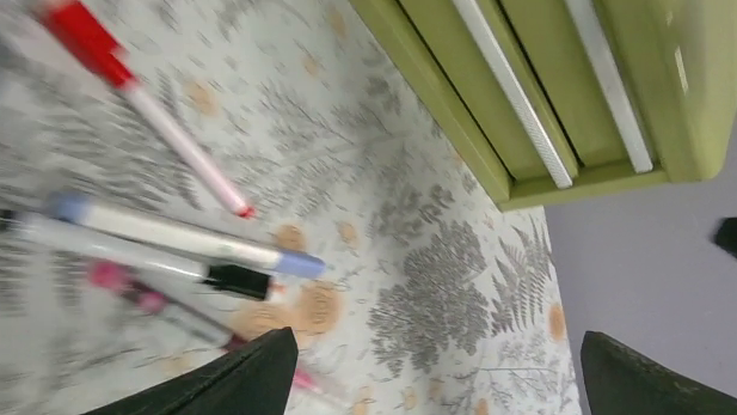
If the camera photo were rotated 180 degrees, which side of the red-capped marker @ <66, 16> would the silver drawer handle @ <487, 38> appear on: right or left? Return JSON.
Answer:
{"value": "left"}
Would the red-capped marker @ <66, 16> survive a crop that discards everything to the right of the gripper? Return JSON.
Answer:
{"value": "yes"}
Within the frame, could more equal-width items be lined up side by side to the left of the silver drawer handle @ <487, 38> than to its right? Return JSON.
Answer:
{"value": "yes"}
